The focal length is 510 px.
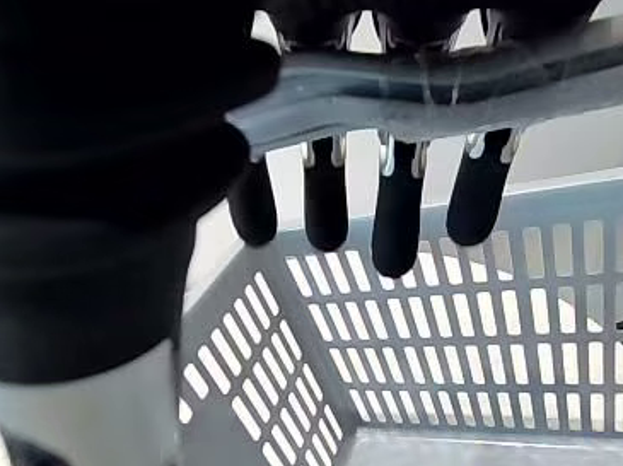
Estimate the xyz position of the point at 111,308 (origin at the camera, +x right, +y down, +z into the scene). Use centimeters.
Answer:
(-2.4, 0.9, 6.3)

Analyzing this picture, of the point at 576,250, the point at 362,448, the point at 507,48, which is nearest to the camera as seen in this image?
the point at 507,48

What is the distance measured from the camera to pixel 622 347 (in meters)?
0.31

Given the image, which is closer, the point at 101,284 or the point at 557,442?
the point at 101,284

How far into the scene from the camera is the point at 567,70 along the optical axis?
0.08 meters

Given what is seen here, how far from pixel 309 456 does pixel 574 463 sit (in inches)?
6.77

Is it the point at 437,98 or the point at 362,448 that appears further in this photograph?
the point at 362,448

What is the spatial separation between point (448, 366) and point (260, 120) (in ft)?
0.98

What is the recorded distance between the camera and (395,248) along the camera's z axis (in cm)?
15.0

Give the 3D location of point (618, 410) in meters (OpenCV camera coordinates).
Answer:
(0.195, 0.113, 0.324)

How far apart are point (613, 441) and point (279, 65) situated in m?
0.36

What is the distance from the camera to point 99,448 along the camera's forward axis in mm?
72

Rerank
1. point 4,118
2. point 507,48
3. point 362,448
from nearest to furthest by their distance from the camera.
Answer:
point 4,118
point 507,48
point 362,448

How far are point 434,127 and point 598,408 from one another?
0.32m

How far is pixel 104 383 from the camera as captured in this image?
0.221 ft

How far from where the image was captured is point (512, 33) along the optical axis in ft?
0.27

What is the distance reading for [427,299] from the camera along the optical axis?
1.078ft

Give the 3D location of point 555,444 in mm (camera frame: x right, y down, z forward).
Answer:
(162, 141, 340)

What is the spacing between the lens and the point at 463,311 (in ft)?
1.07

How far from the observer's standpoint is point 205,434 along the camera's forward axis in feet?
0.92

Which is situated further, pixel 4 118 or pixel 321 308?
pixel 321 308

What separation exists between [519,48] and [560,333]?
0.894ft
